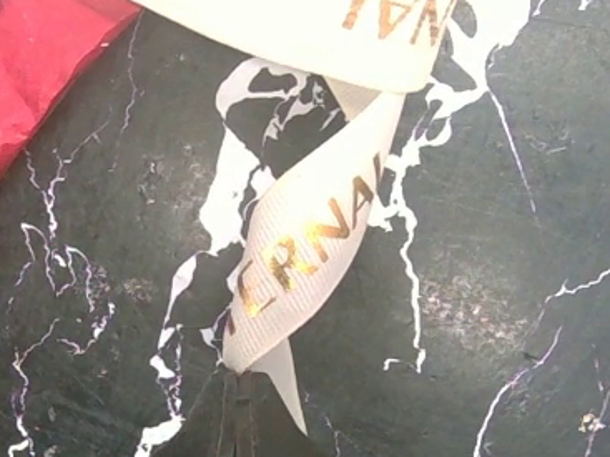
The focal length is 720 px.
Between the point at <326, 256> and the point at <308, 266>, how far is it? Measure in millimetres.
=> Approx. 4 mm.
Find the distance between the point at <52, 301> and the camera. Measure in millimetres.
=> Approx. 192 mm.
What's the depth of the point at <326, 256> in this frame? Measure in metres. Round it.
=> Approx. 0.16 m.
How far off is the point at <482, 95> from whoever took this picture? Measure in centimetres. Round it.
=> Approx. 17 cm.
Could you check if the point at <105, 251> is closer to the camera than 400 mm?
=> Yes.
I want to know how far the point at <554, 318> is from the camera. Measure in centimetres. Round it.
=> Approx. 19 cm.
